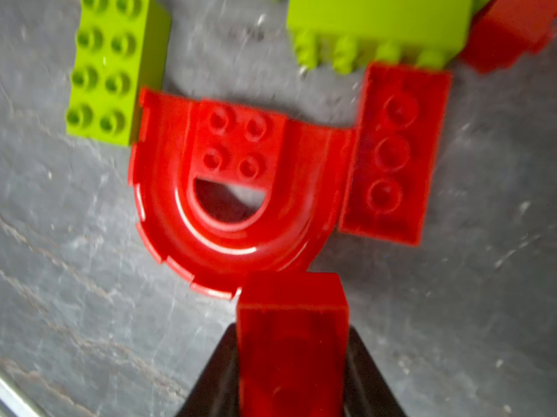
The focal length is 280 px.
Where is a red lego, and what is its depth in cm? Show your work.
Pixel: (406, 94)
Edges: (355, 144), (434, 159)
Apparent size = √((434 - 355)² + (159 - 144)²) = 80 px
Physical size ≈ 3.1 cm
Distance = focal length · physical size / apparent size = 280 · 3.1 / 80 = 10.8 cm
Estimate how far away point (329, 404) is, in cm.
7.6
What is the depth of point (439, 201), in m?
0.13
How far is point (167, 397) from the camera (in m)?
0.15
